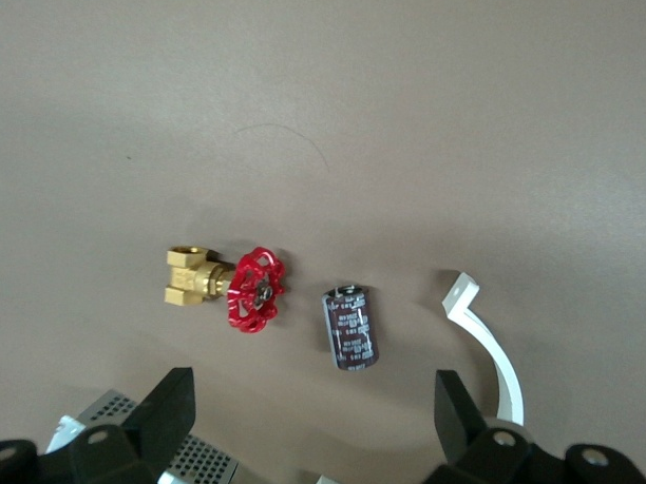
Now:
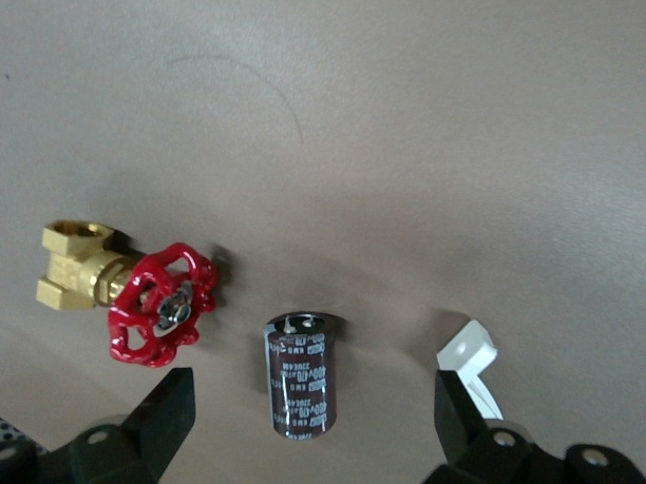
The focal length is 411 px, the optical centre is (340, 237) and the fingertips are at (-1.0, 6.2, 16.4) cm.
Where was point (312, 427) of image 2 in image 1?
[365, 359]
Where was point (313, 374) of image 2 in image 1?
[360, 321]
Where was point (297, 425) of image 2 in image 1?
[353, 359]
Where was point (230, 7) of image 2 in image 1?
[271, 92]
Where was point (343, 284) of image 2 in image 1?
[370, 261]
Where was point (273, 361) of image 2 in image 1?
[332, 316]
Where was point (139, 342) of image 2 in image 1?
[245, 312]
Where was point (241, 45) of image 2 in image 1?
[281, 115]
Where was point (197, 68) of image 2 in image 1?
[254, 133]
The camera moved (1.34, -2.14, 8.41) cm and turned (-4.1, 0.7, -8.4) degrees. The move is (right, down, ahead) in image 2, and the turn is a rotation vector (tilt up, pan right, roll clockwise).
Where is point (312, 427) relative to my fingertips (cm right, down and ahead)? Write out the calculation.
In image 1: (365, 359)
Lens distortion: small
With the camera's turn undone = (365, 359) rotated by (4.1, -0.7, 8.4) degrees = (344, 330)
Shift in y = 330 - 427 = -97 px
Pixels from centre = 330 - 237 = 93 px
Depth = (focal length * move down - pixels from centre * move ahead) / shift = (411 * (-2.14) - 93 * 8.41) / (-97) = (-879.54 - 782.13) / (-97) = -1661.67 / (-97) = 17.1 cm
Right of the camera = (x - centre x) * depth / focal length = (312 - 340) * 17.1 / 411 = -1.2 cm
Down from the camera = (y - centre y) * depth / focal length = (427 - 237) * 17.1 / 411 = 7.9 cm
From the fingertips = (right, down, depth) - fingertips = (-1.2, 7.9, 17.1) - (-1.0, 6.2, 16.4) = (-0.2, 1.7, 0.7) cm
Is that point where the fingertips would close? no
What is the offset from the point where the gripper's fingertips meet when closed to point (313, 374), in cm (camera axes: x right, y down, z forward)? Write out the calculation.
In image 1: (360, 321)
Lens distortion: small
With the camera's turn undone = (360, 321) rotated by (4.1, -0.7, 8.4) degrees = (345, 292)
Shift in y = 292 - 374 = -82 px
Pixels from centre = 292 - 237 = 55 px
Depth = (focal length * move down - pixels from centre * move ahead) / shift = (411 * (-2.14) - 55 * 8.41) / (-82) = (-879.54 - 462.55) / (-82) = -1342.09 / (-82) = 16.4 cm
Right of the camera = (x - centre x) * depth / focal length = (313 - 340) * 16.4 / 411 = -1.1 cm
Down from the camera = (y - centre y) * depth / focal length = (374 - 237) * 16.4 / 411 = 5.5 cm
From the fingertips = (right, down, depth) - fingertips = (-1.1, 5.5, 16.4) - (-1.0, 6.2, 16.4) = (-0.1, -0.7, 0.0) cm
Is that point where the fingertips would close? yes
